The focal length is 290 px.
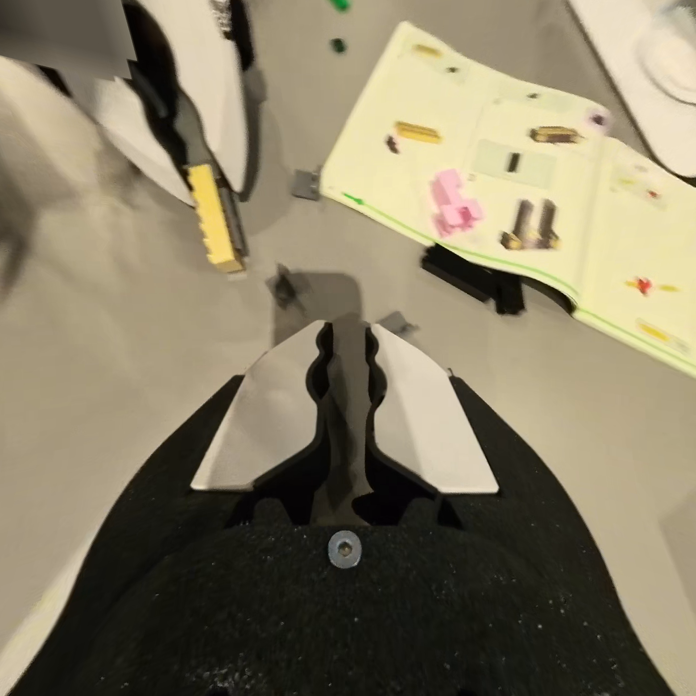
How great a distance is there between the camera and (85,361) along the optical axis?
134 mm

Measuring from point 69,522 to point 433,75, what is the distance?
346 millimetres

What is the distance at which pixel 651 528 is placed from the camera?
0.17 m

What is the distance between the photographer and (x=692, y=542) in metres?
0.18

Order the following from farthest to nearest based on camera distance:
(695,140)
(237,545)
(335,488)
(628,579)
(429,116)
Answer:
(695,140) > (429,116) > (628,579) > (335,488) > (237,545)

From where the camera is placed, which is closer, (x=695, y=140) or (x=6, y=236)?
(x=6, y=236)

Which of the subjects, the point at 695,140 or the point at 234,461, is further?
the point at 695,140

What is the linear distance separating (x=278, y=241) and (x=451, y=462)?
14.7 cm

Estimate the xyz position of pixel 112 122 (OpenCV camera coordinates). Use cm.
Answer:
(-10.1, -9.7, 12.5)

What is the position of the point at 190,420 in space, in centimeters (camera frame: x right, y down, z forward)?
(-4.2, 1.9, 7.8)

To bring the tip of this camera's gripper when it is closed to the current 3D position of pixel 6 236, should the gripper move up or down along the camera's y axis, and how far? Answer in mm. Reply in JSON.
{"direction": "up", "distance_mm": 43}

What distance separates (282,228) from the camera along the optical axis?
169 mm

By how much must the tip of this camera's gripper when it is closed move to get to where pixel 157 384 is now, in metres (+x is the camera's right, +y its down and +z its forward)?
(-0.090, 0.027, -0.005)

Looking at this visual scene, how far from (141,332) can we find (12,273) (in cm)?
6.2

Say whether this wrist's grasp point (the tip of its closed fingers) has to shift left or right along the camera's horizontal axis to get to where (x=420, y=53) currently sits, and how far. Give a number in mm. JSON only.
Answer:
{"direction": "right", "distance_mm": 55}

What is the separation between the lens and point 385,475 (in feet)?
0.23

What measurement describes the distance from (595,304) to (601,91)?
216mm

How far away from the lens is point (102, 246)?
5.77 inches

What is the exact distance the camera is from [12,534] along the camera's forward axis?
11.5 centimetres

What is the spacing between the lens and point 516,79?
23.4 centimetres

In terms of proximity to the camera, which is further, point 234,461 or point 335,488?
point 335,488

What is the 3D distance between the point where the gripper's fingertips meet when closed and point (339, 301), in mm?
29

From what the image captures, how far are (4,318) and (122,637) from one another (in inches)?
6.38

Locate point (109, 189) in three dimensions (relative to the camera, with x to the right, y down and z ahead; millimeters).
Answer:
(-125, -83, 154)

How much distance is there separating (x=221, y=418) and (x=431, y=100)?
26.2 cm

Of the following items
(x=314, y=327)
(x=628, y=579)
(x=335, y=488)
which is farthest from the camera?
(x=628, y=579)

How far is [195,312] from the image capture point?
5.87 inches
